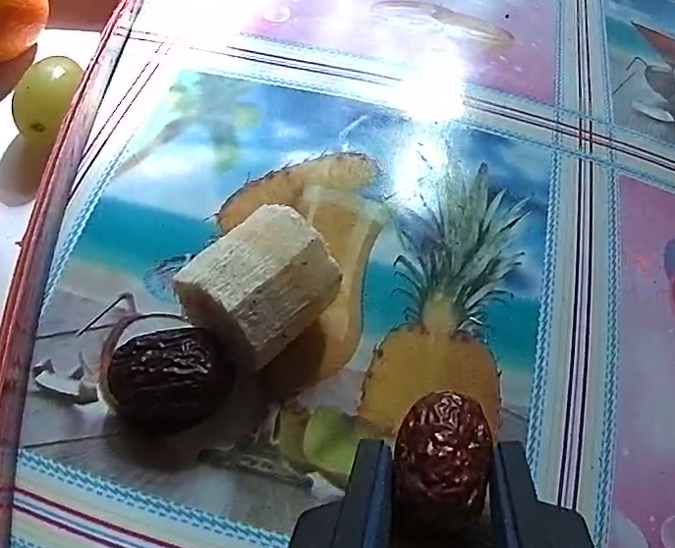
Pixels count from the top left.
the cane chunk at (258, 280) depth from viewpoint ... 12.2 cm
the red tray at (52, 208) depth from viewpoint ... 13.7 cm
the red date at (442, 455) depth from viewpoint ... 11.2 cm
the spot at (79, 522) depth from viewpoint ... 11.7 cm
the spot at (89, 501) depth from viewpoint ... 11.9 cm
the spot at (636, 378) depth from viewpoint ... 14.2 cm
